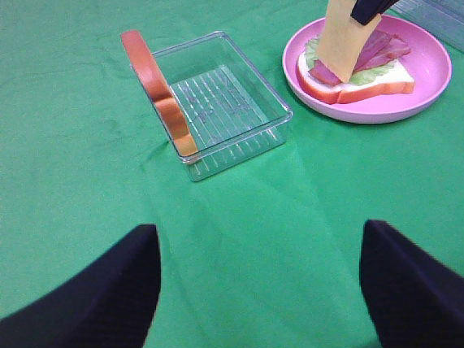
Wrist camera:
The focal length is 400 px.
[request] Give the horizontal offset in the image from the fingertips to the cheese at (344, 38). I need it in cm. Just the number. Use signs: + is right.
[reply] 10.5
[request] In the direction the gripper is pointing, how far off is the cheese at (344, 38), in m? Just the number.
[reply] 0.376
